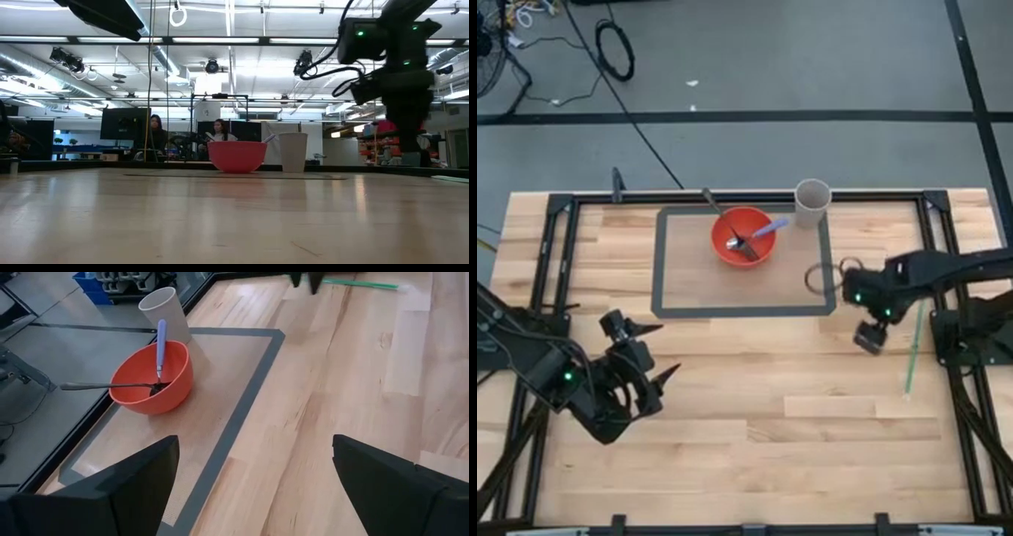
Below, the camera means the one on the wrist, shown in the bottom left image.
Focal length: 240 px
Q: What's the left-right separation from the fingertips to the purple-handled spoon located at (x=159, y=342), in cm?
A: Left: 15.1 cm.
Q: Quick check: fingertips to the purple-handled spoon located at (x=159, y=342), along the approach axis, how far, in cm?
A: 35.0 cm.
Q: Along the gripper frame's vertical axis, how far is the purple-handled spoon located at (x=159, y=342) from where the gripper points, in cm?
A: Up: 1.8 cm.
